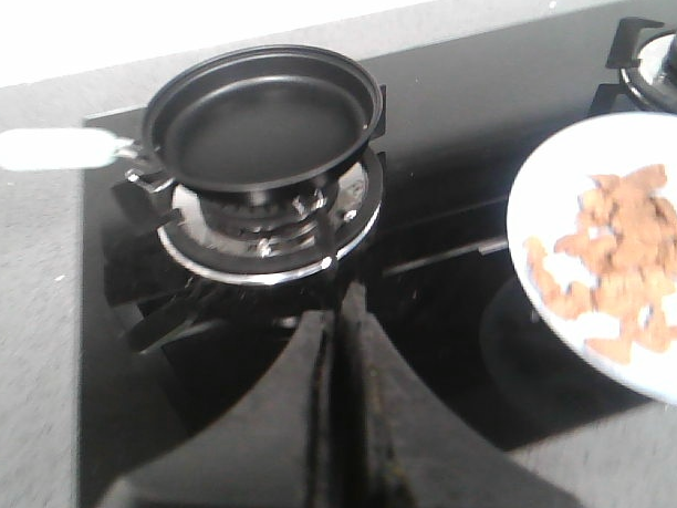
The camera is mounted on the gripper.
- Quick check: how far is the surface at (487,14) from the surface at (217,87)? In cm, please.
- Straight line: 37.4 cm.
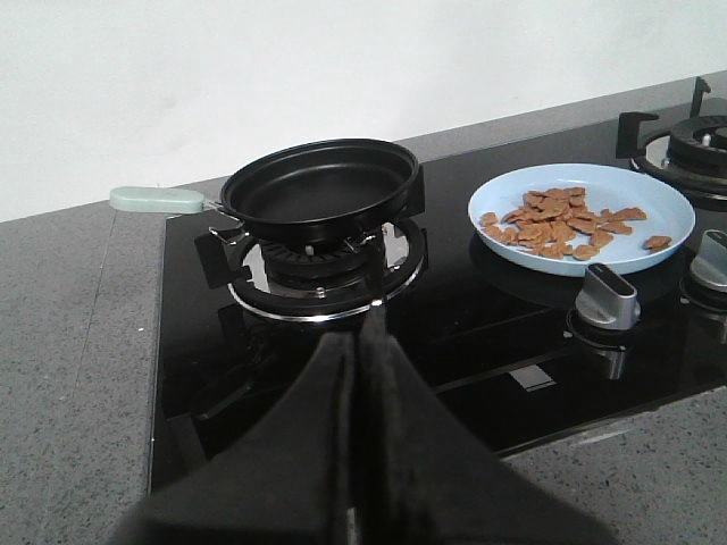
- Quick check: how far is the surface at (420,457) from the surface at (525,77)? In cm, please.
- Straight line: 79.0 cm.
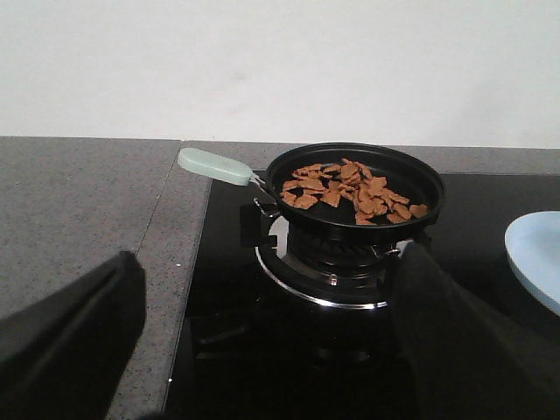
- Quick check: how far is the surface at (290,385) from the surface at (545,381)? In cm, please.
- Straight line: 27.3 cm.
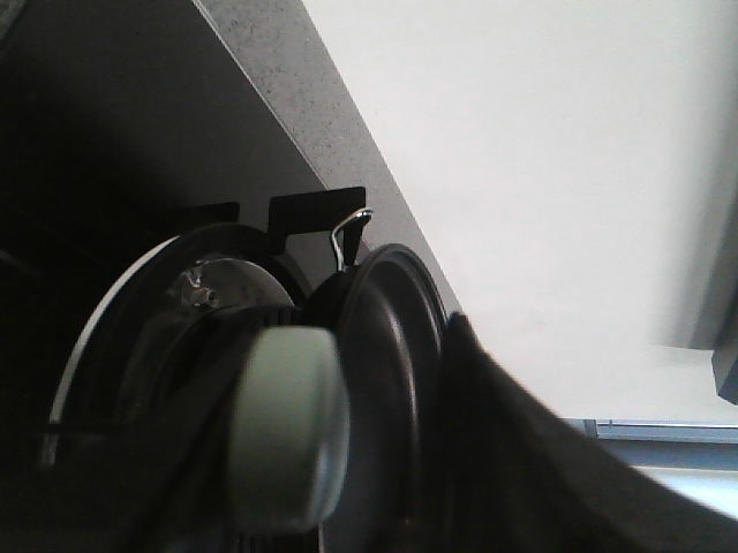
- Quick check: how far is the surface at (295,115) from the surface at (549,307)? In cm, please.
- Straight line: 47.9 cm.
